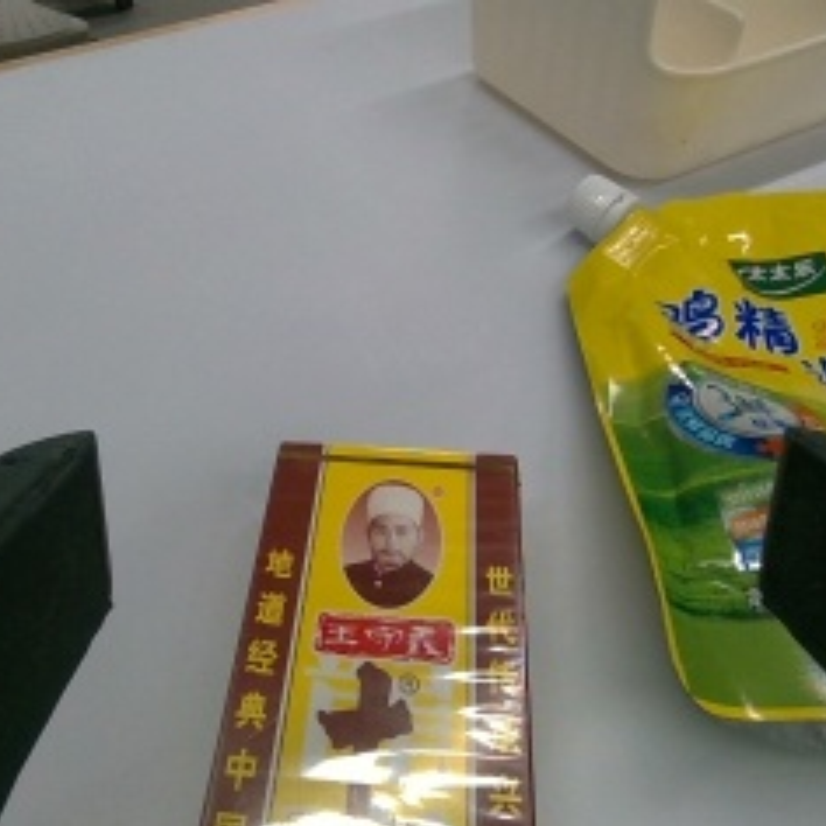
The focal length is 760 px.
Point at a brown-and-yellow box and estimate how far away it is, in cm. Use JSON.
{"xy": [376, 705], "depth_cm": 14.4}
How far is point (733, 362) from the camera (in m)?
0.220
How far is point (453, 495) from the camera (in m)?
0.177
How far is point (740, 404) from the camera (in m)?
0.193
